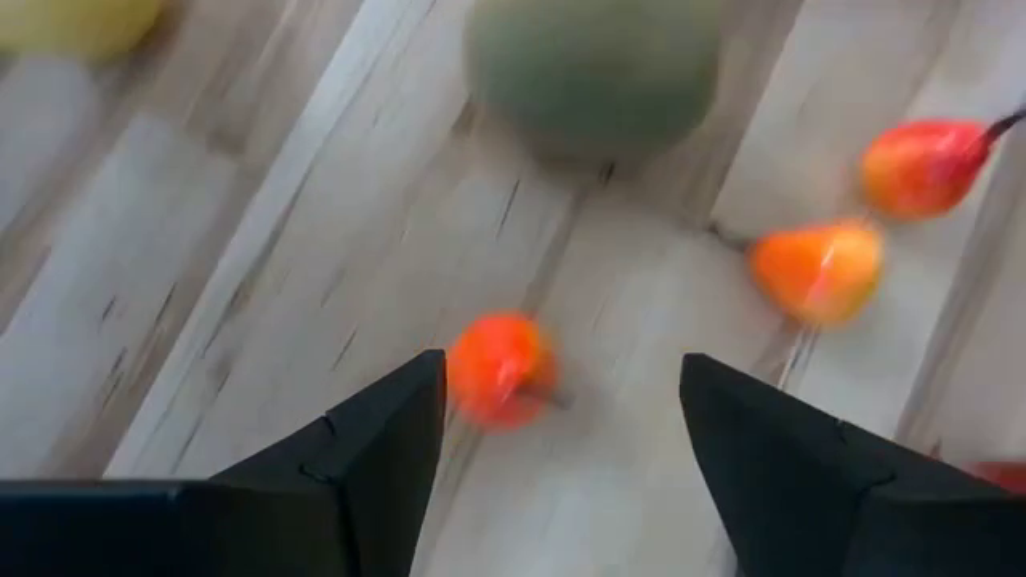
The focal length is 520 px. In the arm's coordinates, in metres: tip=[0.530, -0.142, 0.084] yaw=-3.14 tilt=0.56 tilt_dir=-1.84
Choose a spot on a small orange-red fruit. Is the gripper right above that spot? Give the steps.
Small orange-red fruit: pixel (500, 369)
Where the gripper would land: (541, 384)
Error right in the image ≈ -0.010 m
Error up in the image ≈ 0.004 m
Image right, in the arm's axes = (cos(yaw), sin(yaw)) = (cos(-3.14), sin(-3.14)) = (-1.000, -0.002)
Image up, in the arm's axes = (-sin(yaw), cos(yaw)) = (0.002, -1.000)
Move = error right × image right + error up × image up = -0.010 × (-1.000, -0.002) + 0.004 × (0.002, -1.000) = (0.010, -0.004) m
Target = tip + move = (0.530, -0.142) + (0.010, -0.004) = (0.540, -0.146) m
Length of the move = √(0.010² + (-0.004)²) = 0.011 m
Lined up (within 0.02 m)? 0.011 < 0.02, so yes
